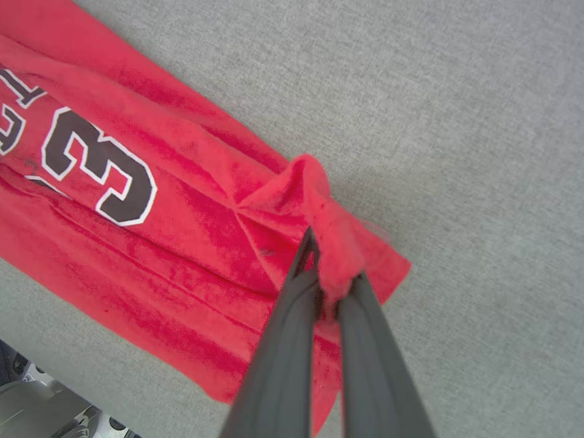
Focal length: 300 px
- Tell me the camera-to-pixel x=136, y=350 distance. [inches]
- roughly 7.9 inches
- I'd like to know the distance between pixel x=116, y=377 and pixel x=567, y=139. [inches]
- roughly 12.5 inches
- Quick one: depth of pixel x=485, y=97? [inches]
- roughly 6.1 inches
